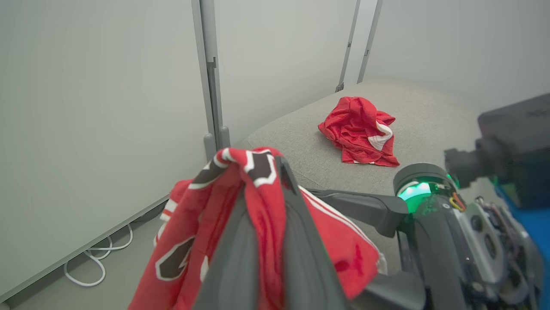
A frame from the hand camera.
Let me know how far beyond the surface at x=245, y=208 the surface at x=121, y=195 sits along the viewing direction.
a) 0.538 m
b) 1.109 m
a)
Roughly how far is the dark-and-white lettering @ x=258, y=165 from the surface at x=97, y=255 in the actual scene?
a) 0.835 m
b) 1.715 m
c) 0.406 m
a)
What's the depth of the dark-and-white lettering @ x=258, y=165 in this frame?
a) 0.078 m
b) 0.115 m
a)
how far between the surface at x=245, y=208 and the surface at x=121, y=195
a) 1.241 m
b) 0.710 m
b)
What's the spatial distance between the surface at x=364, y=65 and the surface at x=169, y=25?
a) 0.574 m
b) 1.250 m
b)
